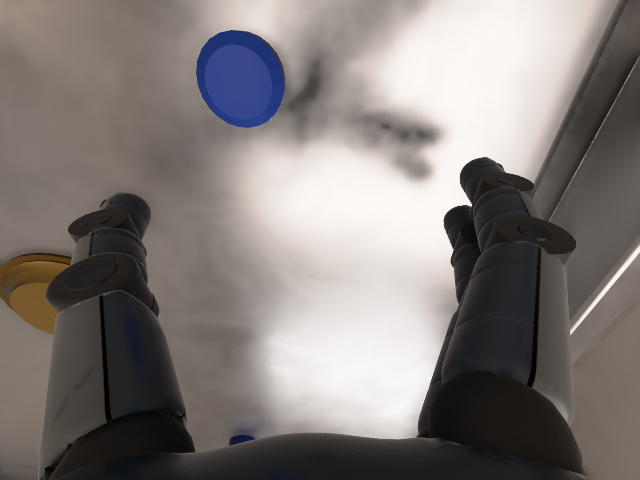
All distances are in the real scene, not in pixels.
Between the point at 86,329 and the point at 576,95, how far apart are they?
0.670 ft

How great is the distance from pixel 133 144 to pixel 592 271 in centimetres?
24.4

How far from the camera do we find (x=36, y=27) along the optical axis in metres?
0.108

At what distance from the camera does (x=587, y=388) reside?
1543 mm

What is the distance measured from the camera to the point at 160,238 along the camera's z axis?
0.168 meters

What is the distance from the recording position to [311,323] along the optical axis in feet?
0.727

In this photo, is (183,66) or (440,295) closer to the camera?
(183,66)

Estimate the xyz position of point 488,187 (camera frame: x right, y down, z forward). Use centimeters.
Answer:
(5.7, -1.8, 9.6)

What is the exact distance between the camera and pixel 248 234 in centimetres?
16.9

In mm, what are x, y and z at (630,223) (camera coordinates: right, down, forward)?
(145, -8, 132)

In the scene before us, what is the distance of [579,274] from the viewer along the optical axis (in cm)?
15.8

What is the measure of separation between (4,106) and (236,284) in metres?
0.139

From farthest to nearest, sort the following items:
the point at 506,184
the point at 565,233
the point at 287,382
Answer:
the point at 287,382 > the point at 506,184 > the point at 565,233

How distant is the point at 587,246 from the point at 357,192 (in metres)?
0.128

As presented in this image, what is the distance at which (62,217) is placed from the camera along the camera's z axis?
0.157 m

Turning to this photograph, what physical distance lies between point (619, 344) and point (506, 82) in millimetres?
1941

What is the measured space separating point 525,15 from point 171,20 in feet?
0.460

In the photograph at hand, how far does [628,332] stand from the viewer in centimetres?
133.0

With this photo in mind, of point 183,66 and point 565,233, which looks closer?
point 565,233

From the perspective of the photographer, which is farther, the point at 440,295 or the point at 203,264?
the point at 440,295

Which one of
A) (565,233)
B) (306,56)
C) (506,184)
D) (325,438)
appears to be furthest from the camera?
(306,56)

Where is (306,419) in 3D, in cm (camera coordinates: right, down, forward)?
(-1.5, 20.6, 32.3)

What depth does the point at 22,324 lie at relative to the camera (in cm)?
20.7
